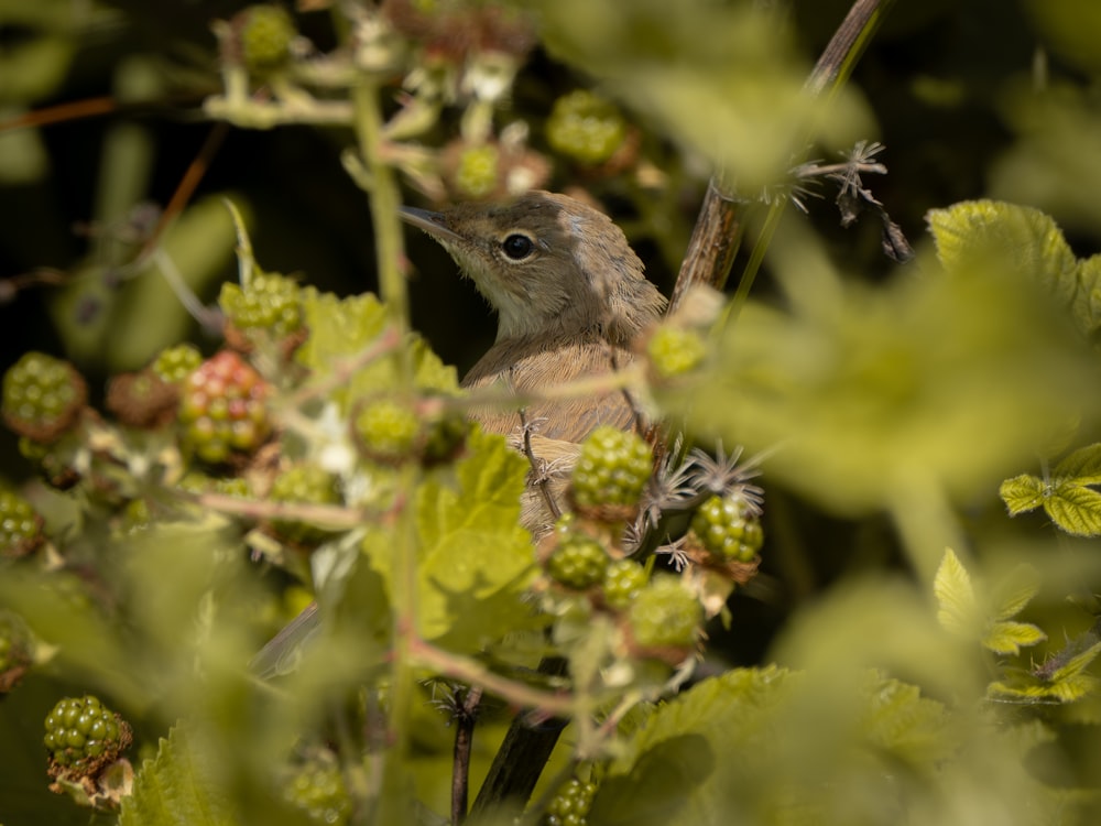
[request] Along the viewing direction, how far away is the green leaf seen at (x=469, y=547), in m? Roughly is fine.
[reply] 0.30 meters
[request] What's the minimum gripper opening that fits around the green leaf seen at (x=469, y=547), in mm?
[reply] 33 millimeters
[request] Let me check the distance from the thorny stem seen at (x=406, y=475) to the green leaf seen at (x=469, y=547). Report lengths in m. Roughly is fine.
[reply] 0.05 meters
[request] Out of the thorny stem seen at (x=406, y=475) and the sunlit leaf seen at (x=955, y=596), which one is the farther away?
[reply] the sunlit leaf
